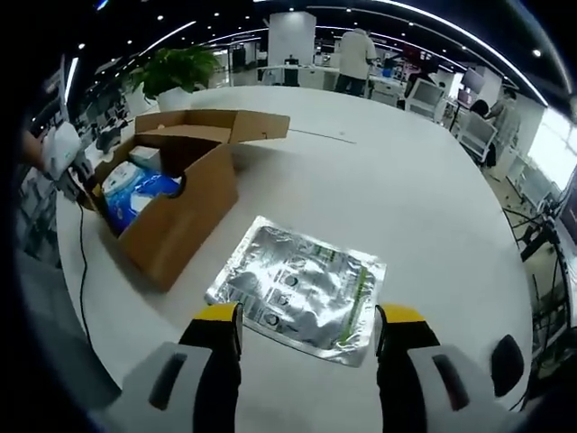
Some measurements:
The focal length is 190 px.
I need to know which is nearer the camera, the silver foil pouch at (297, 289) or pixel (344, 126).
the silver foil pouch at (297, 289)
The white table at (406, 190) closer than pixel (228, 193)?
no
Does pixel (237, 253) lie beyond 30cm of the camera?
no
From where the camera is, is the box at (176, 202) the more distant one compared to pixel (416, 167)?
no
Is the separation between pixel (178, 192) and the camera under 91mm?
no
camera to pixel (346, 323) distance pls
15.5cm
